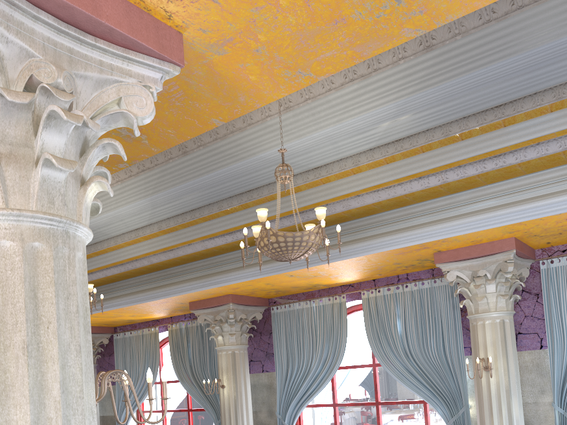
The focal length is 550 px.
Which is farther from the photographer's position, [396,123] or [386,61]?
[396,123]

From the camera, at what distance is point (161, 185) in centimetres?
814

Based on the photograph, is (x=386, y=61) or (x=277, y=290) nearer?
(x=386, y=61)

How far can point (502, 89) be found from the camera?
19.2 ft

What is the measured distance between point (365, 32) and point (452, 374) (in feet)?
20.9

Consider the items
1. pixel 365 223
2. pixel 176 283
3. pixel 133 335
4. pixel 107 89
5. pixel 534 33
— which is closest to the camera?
pixel 107 89

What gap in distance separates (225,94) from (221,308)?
703 centimetres

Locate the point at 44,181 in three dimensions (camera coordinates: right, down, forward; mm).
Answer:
(-904, -110, 2209)

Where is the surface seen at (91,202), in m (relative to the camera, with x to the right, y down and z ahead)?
(-0.83, -0.04, 2.49)

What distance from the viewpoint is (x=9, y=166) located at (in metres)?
2.17

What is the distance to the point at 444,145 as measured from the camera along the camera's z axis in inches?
249

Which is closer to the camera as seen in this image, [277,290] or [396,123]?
[396,123]

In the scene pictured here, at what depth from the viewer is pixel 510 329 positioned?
7123mm

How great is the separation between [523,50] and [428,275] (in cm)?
399

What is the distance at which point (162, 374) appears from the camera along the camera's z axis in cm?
254

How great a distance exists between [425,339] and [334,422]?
8.41 feet

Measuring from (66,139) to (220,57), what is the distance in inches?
36.7

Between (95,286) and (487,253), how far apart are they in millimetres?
7522

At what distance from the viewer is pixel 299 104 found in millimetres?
6668

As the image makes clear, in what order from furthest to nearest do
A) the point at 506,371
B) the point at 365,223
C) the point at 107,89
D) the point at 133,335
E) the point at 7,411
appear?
the point at 133,335 > the point at 365,223 > the point at 506,371 > the point at 107,89 > the point at 7,411

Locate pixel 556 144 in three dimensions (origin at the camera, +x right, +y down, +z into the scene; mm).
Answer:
(2751, -657, 5861)

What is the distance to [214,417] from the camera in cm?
1044

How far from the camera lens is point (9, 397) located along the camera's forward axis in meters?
1.92
